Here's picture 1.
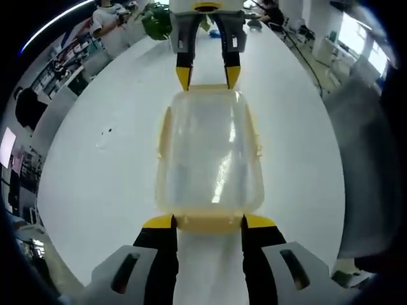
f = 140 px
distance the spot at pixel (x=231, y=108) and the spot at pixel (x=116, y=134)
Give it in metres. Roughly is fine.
The distance separating the spot at pixel (x=231, y=108) and the spot at pixel (x=116, y=134) is roughly 0.28 m.
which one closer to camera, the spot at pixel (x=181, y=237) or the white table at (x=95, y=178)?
Of the spot at pixel (x=181, y=237) and the white table at (x=95, y=178), the one in front from the camera's view is the spot at pixel (x=181, y=237).
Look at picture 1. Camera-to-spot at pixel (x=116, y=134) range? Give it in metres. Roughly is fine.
From the lens, the spot at pixel (x=116, y=134) is about 0.28 m away.
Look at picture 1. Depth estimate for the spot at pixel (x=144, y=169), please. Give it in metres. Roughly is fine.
The estimated depth of the spot at pixel (x=144, y=169) from the camera is 0.23 m.
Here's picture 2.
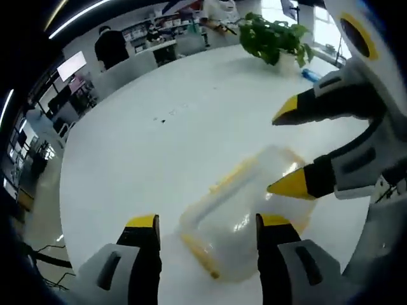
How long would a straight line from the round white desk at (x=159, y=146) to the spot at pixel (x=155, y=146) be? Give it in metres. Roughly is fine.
From the round white desk at (x=159, y=146) to the spot at pixel (x=155, y=146) it is 0.01 m.
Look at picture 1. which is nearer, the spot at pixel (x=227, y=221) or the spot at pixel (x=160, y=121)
Comparing how far the spot at pixel (x=227, y=221) and the spot at pixel (x=160, y=121) are from the camera, the nearer is the spot at pixel (x=227, y=221).
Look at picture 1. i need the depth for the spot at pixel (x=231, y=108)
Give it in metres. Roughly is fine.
Along the camera's viewing axis, the spot at pixel (x=231, y=108) is 0.22 m out.
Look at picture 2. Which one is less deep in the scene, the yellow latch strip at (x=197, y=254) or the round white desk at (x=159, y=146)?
Looking at the yellow latch strip at (x=197, y=254) and the round white desk at (x=159, y=146), what sits nearer the lens is the yellow latch strip.
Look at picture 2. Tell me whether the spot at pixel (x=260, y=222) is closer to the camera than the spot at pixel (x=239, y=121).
yes
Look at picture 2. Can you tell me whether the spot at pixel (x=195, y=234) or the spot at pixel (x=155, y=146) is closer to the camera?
Between the spot at pixel (x=195, y=234) and the spot at pixel (x=155, y=146), the one more in the foreground is the spot at pixel (x=195, y=234).
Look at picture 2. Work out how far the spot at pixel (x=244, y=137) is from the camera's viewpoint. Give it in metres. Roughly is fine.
The distance from the camera to the spot at pixel (x=244, y=137) is 0.29 m.
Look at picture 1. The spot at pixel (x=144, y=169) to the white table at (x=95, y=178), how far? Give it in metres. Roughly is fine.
As the crow flies, the spot at pixel (x=144, y=169) to the white table at (x=95, y=178) is 0.15 m.
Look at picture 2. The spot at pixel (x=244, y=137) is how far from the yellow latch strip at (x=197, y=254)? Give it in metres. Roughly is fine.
The actual distance between the yellow latch strip at (x=197, y=254) and the spot at pixel (x=244, y=137) is close to 0.25 m.
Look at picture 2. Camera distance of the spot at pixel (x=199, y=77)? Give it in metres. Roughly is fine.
The spot at pixel (x=199, y=77) has a depth from the camera of 0.51 m.
